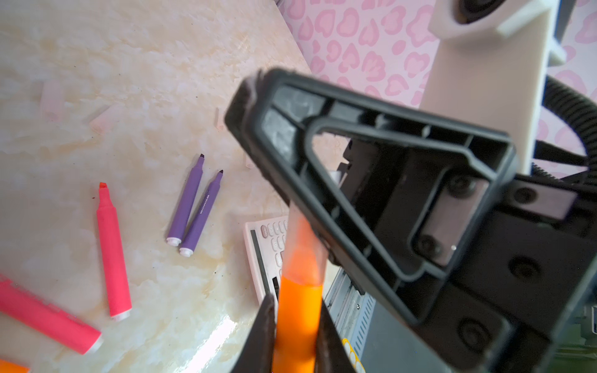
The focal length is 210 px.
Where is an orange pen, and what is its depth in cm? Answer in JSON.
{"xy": [307, 277], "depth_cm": 6.6}
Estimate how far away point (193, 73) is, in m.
0.349
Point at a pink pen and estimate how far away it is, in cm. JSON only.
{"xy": [73, 328], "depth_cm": 16.2}
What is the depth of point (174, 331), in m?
0.217
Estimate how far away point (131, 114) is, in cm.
25.9
